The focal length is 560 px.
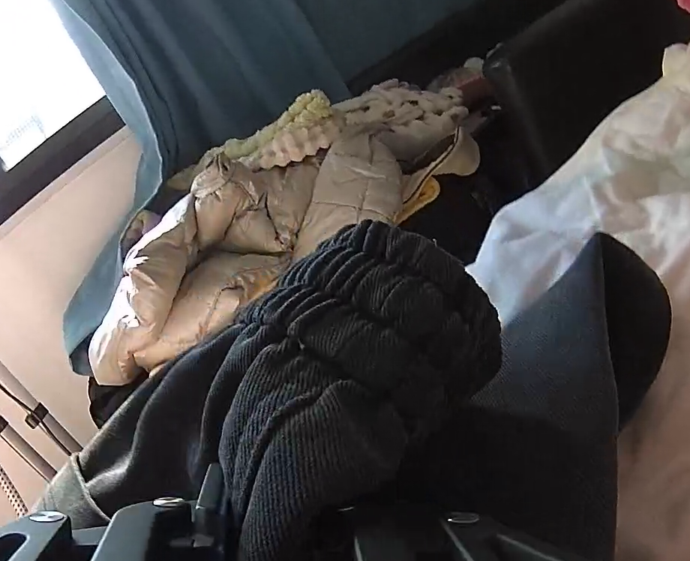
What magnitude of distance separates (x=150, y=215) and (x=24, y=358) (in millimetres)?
511

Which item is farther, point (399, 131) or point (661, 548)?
point (399, 131)

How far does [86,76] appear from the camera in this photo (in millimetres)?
1304

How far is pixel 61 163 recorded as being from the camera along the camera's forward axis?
1.256 metres

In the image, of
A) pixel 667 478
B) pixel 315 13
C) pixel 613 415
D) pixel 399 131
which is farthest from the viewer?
pixel 315 13

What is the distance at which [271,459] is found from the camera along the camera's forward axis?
101mm

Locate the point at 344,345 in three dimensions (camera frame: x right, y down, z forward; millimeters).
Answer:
(0, 13, 117)

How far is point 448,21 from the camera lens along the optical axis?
1501 mm

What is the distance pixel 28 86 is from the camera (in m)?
1.254

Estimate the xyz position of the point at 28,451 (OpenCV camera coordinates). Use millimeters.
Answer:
(-666, 356, 1018)

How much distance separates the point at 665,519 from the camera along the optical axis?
17.3cm

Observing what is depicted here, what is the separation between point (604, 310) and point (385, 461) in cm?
13.7

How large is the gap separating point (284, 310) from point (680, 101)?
0.438 m

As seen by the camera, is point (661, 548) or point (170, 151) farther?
point (170, 151)

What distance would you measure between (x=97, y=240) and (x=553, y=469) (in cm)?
129.2

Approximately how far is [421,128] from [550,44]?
0.310 m

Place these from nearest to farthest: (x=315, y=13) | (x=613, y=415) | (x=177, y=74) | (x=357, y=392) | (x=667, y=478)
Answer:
(x=357, y=392)
(x=613, y=415)
(x=667, y=478)
(x=177, y=74)
(x=315, y=13)

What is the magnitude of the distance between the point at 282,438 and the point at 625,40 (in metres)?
1.001

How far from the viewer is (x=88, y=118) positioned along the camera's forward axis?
4.159 feet

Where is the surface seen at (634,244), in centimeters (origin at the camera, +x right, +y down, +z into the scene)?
(16.9, -2.4, 29.7)

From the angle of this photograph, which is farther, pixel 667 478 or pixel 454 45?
pixel 454 45

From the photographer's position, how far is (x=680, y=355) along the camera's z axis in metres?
0.227

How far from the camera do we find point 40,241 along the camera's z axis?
3.965ft
